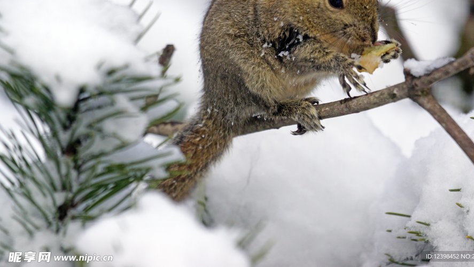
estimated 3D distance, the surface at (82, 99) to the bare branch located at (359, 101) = 113 millimeters
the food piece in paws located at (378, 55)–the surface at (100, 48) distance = 179 millimeters
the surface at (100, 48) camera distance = 243 millimeters
